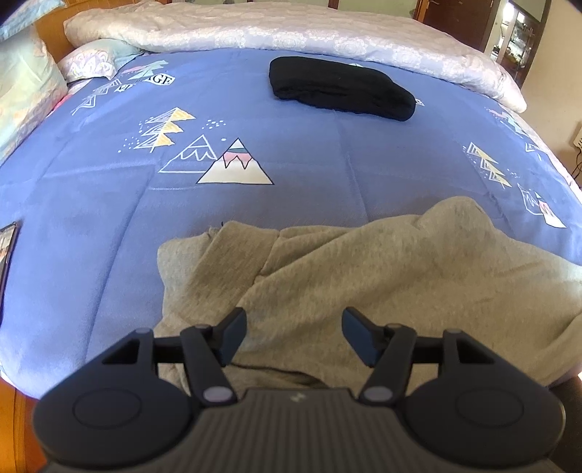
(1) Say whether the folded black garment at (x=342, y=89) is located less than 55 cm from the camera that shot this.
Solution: Yes
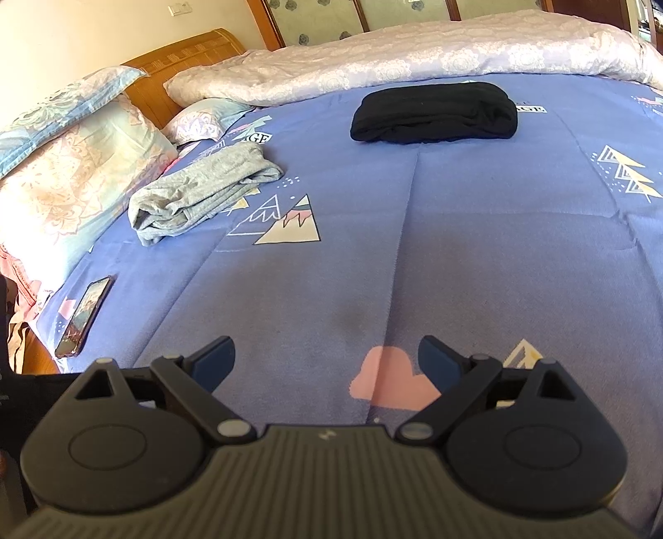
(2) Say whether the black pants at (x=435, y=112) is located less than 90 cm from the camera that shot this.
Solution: Yes
